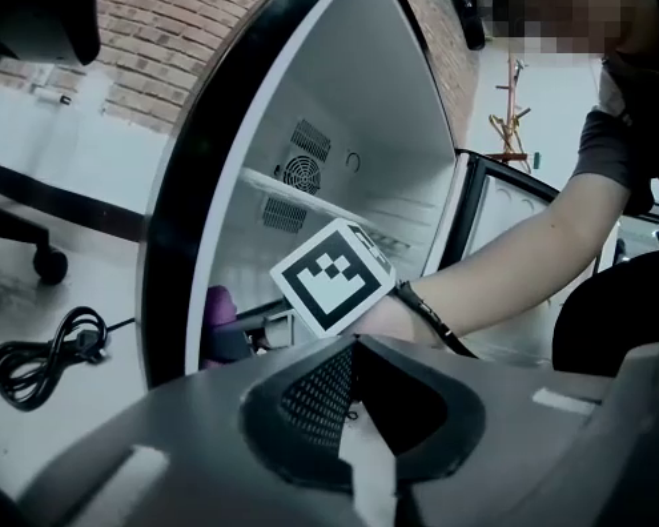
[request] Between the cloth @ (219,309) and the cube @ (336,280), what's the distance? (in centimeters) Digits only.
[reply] 14.9
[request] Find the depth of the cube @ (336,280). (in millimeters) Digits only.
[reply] 140
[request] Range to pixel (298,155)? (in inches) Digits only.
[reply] 12.5
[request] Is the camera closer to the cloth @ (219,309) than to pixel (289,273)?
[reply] No.
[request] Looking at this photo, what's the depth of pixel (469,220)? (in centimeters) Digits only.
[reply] 30.5
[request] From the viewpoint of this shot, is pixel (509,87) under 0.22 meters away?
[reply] No.
